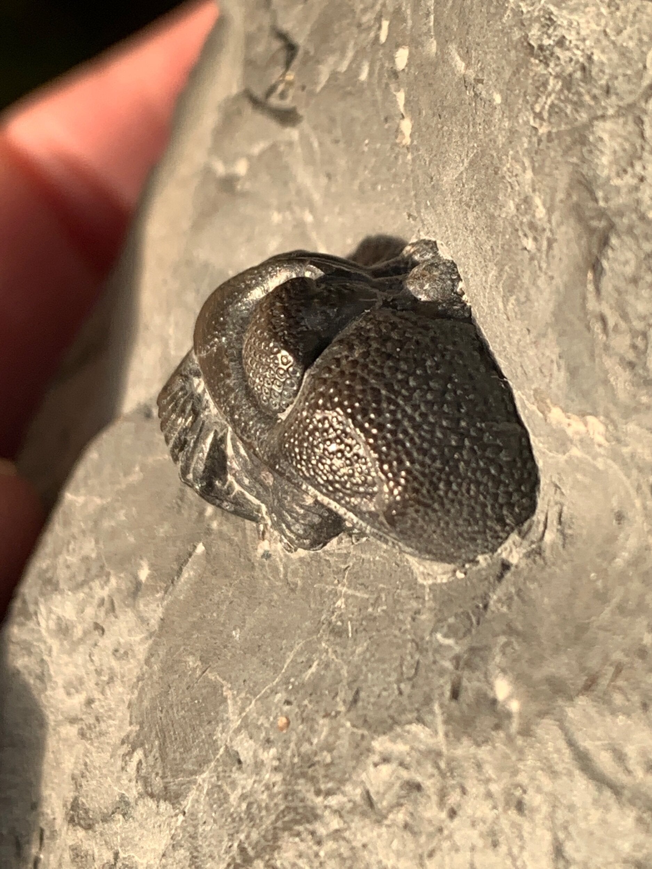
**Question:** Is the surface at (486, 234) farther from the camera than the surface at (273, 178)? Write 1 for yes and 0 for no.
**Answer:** 0

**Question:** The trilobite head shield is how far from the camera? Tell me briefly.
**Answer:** The trilobite head shield sits about 0.078 m away.

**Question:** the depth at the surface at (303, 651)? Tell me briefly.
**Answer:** I'd estimate 0.087 m.

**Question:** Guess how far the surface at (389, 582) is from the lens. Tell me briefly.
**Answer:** Maybe 0.085 m.

